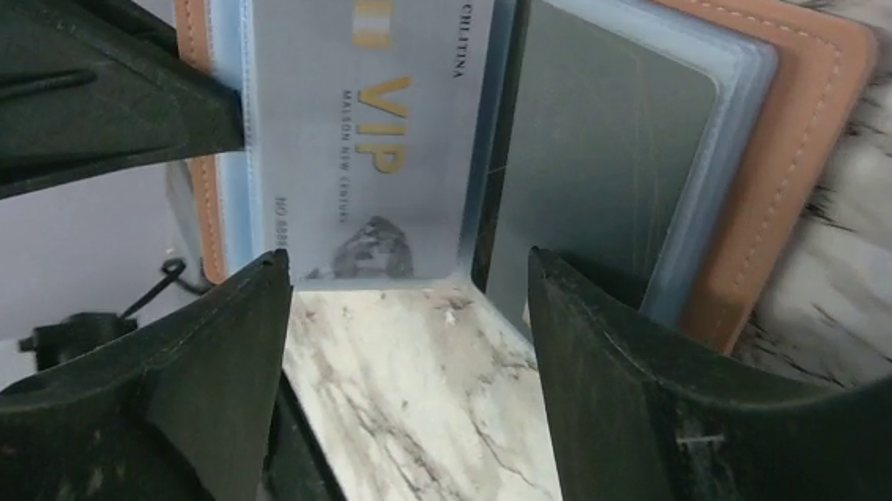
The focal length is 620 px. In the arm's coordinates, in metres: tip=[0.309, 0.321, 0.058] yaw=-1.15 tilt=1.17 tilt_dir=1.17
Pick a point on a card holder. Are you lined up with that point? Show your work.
Card holder: at (821, 74)
Spot straight below the gripper: (499, 247)
Offset right in the picture ≈ 0.076 m
Offset up in the picture ≈ 0.042 m
Picture right, in the arm's axes = (cos(yaw), sin(yaw)) = (cos(-1.15), sin(-1.15)) = (0.408, -0.913)
Picture up, in the arm's axes = (-sin(yaw), cos(yaw)) = (0.913, 0.408)
Move = offset right × picture right + offset up × picture up = 0.076 × (0.408, -0.913) + 0.042 × (0.913, 0.408) = (0.069, -0.052) m
Target = tip + move = (0.309, 0.321) + (0.069, -0.052) = (0.378, 0.269) m
Length of the move = √(0.069² + (-0.052)²) = 0.086 m
Lined up (within 0.02 m)? 0.086 ≥ 0.02, so no
